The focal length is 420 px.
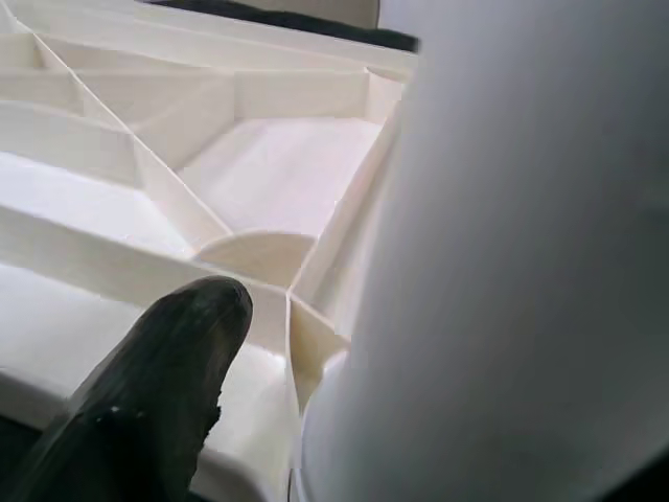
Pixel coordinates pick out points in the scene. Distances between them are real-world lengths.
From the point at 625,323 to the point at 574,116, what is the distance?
31 mm

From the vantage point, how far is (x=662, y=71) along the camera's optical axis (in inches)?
2.16

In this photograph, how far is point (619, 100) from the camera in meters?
0.060

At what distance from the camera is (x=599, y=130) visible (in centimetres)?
6.1

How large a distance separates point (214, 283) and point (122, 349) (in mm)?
23

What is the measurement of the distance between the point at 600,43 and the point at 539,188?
0.078 ft

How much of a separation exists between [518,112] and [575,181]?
2.0 centimetres

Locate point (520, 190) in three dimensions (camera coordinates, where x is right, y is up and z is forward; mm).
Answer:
(30, 9, 69)

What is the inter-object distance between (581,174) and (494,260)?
0.017 metres

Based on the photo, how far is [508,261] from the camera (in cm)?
6.1

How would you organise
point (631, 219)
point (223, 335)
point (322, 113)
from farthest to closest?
1. point (322, 113)
2. point (223, 335)
3. point (631, 219)

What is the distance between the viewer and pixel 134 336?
68 millimetres

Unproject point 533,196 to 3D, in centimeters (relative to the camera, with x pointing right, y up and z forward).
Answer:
(3.1, 0.8, 6.6)

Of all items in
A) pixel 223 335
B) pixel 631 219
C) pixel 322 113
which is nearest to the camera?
pixel 631 219

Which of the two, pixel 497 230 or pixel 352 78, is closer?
pixel 497 230

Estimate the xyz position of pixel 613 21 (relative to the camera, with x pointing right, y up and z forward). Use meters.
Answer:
(0.030, 0.024, 0.045)

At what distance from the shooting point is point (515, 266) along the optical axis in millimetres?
61

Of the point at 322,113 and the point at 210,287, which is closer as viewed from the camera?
the point at 210,287

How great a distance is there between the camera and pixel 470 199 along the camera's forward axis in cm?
7.7

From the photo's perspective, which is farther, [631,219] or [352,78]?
[352,78]

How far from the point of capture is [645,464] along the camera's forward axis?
60mm

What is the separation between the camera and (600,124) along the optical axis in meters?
0.061

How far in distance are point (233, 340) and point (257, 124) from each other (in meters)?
0.234
